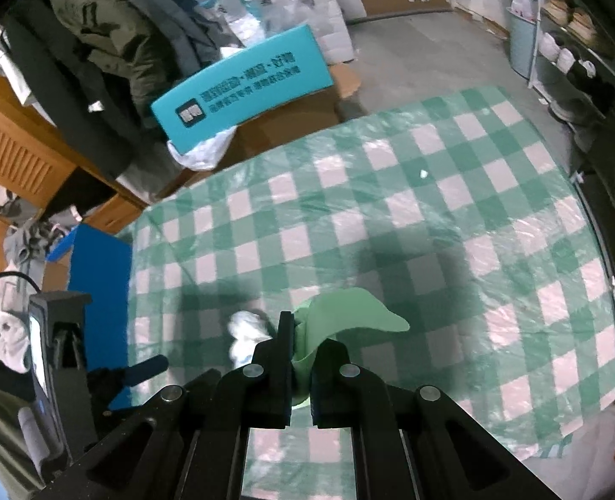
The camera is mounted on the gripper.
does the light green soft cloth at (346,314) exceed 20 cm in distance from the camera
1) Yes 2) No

2)

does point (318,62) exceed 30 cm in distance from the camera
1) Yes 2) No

1)

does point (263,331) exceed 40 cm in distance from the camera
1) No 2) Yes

1)

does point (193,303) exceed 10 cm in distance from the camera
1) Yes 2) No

1)

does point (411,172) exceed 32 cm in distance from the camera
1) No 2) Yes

1)

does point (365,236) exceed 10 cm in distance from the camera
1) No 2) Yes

2)

